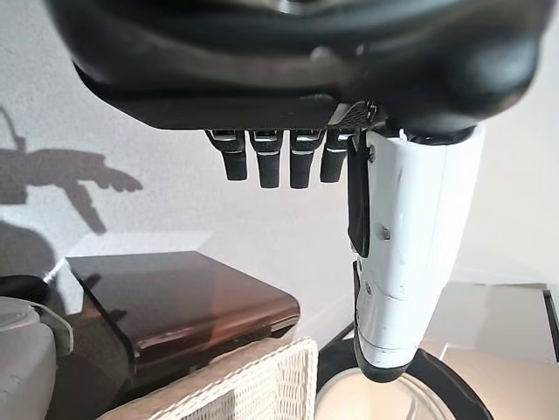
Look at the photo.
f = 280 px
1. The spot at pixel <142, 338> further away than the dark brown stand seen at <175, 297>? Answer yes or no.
No.
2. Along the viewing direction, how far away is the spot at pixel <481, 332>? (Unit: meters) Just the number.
0.98
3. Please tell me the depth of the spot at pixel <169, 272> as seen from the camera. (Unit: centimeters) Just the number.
52
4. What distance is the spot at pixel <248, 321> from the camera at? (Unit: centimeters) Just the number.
41
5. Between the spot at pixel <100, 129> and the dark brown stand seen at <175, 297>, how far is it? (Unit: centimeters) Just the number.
35
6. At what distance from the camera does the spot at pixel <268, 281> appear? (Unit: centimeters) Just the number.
87
